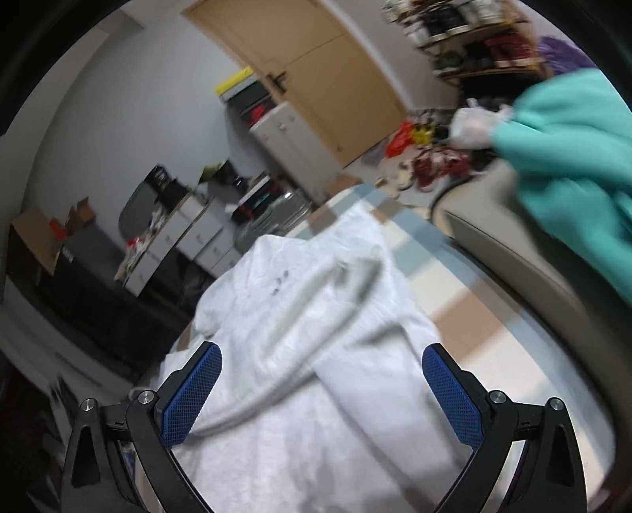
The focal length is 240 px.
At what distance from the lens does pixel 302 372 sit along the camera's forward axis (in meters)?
0.25

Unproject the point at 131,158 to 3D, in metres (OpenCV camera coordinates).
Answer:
(-1.508, -0.910, 1.298)

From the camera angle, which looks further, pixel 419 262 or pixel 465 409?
pixel 419 262

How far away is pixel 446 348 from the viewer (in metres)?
0.19

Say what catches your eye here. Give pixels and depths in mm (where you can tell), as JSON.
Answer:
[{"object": "padded grey seat", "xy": [514, 245], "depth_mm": 146}, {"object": "teal garment", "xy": [573, 158]}]

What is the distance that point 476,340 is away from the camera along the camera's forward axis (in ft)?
0.57

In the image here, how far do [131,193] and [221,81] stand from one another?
3.708ft

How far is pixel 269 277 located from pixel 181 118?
1.78 metres

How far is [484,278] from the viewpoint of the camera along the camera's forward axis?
20.1 cm

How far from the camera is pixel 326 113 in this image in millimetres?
1616

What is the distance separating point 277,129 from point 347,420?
1380 millimetres

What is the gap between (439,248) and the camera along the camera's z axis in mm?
260

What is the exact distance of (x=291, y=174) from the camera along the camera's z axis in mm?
1326

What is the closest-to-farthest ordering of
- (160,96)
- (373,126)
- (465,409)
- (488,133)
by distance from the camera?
(465,409) < (488,133) < (160,96) < (373,126)

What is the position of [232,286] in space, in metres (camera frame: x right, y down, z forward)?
(-0.165, 0.024, 0.422)

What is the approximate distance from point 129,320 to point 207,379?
6.965 feet

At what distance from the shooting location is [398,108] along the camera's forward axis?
1713mm

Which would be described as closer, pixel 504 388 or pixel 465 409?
pixel 465 409
